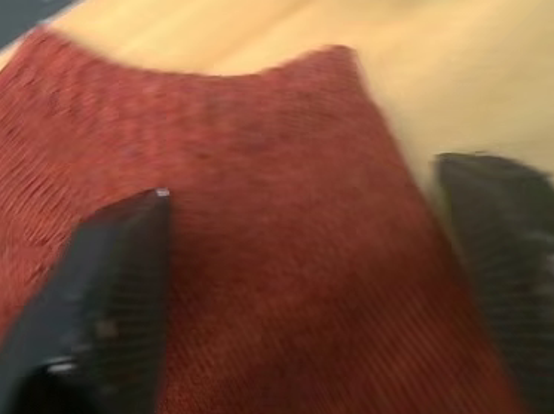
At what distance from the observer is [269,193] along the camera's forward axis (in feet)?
0.36

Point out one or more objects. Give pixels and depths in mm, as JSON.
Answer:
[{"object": "rust-red sock", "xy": [217, 208], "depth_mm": 109}]

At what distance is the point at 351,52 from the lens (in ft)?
0.40

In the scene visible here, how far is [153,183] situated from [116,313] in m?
0.04

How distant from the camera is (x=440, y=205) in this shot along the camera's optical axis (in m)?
0.10

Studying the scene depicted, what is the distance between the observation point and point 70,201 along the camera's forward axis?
0.370 ft

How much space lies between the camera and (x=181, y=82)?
123 mm

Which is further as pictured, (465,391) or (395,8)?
(395,8)

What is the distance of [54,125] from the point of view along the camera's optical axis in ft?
0.39

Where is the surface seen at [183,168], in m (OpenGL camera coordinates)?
(-0.018, 0.008, -0.113)

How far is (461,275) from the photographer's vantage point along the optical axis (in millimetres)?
99

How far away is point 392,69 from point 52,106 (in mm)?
72

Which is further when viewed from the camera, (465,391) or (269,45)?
(269,45)

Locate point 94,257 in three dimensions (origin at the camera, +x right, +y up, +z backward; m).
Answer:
(-0.024, -0.007, -0.077)

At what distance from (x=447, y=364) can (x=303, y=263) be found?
0.092ft

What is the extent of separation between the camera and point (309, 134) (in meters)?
0.11
